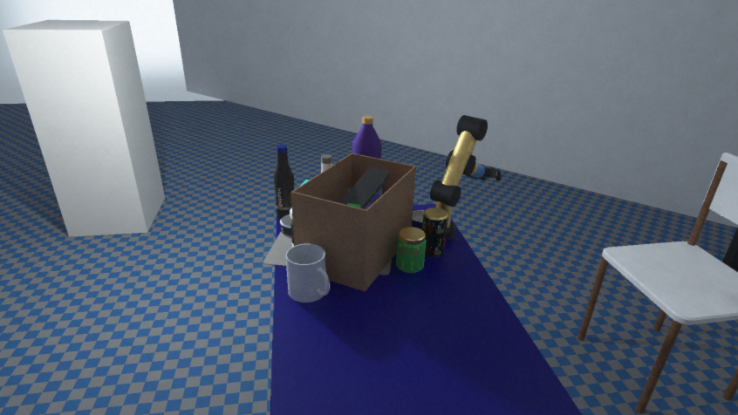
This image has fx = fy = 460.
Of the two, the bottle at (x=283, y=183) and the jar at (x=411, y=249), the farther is the bottle.
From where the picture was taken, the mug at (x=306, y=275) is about 1041 mm away.
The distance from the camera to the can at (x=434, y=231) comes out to 1217 mm.
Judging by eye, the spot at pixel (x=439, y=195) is 1280 mm from the camera.
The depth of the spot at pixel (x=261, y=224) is 2869 mm.
